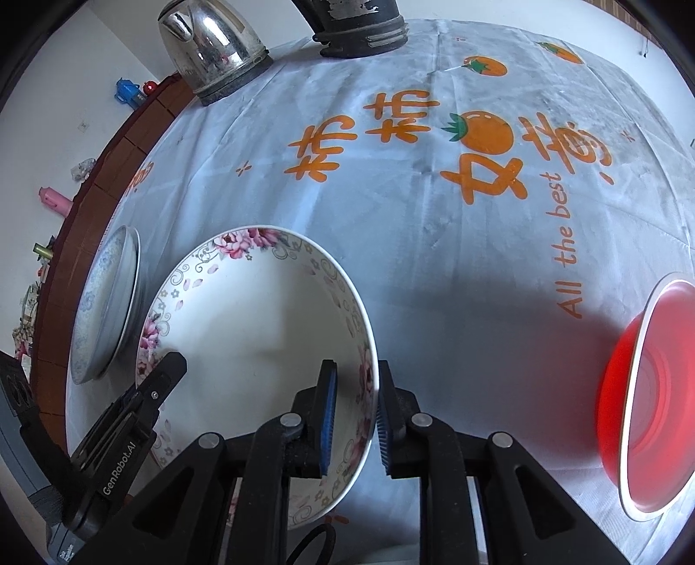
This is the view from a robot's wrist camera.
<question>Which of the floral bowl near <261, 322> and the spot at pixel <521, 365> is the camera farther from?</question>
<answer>floral bowl near <261, 322></answer>
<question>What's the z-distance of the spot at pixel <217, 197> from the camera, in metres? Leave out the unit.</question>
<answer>0.215</answer>
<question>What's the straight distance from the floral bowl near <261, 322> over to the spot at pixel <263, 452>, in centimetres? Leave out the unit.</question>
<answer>10.3</answer>
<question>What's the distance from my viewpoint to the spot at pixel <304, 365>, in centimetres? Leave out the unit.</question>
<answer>14.1</answer>
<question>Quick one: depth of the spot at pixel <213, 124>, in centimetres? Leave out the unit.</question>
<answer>28.5</answer>
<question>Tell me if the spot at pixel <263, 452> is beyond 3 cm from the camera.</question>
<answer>Yes.</answer>
